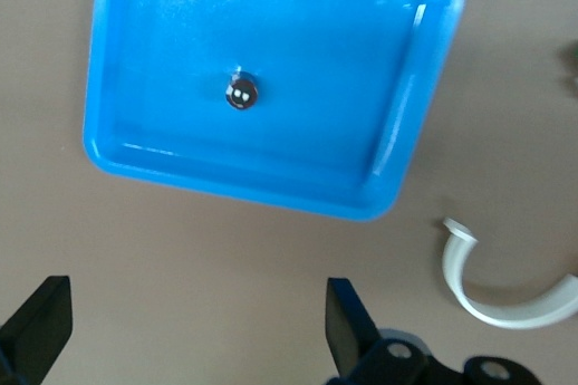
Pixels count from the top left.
In the left-right direction, the capacitor located at 242,89 is displaced from the claw by 1.0 inches to the right.
Only counting the approach direction, the capacitor located at 242,89 is forward of the fingertip plane by 10.0 inches.
The vertical component of the capacitor located at 242,89's offset from the gripper axis, in the wrist image, is 3.4 inches up.
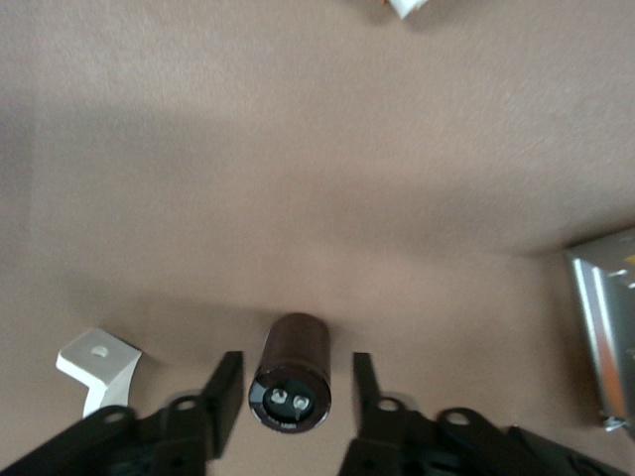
The vertical component of the capacitor's offset from the gripper axis, in the wrist image, is 0.8 inches up.
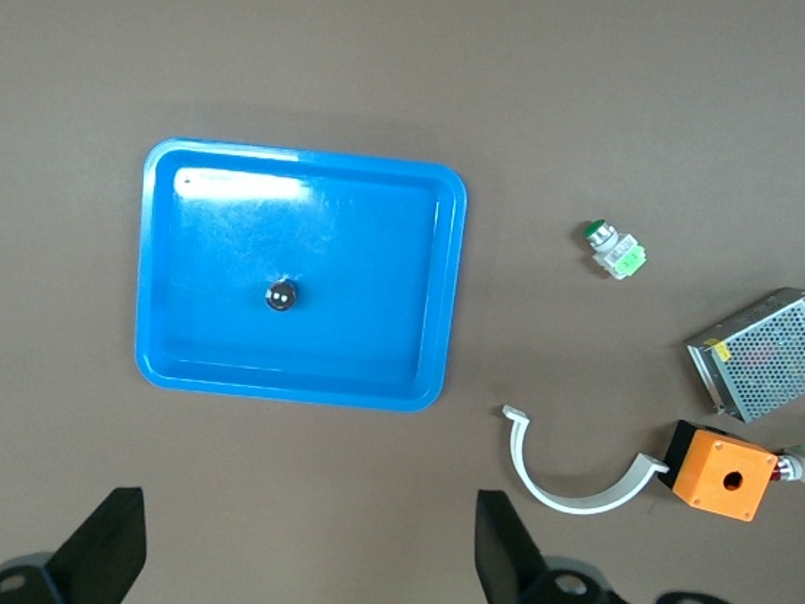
The vertical component of the capacitor's offset from the gripper axis, in the wrist image, is 1.5 inches up.
